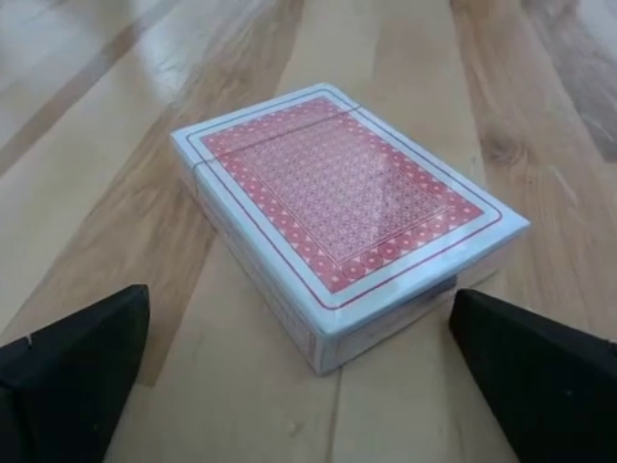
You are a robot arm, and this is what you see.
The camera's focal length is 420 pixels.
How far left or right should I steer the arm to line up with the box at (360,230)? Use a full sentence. The off-center distance of the box at (360,230) from the gripper centerline is 1.0 cm to the right.
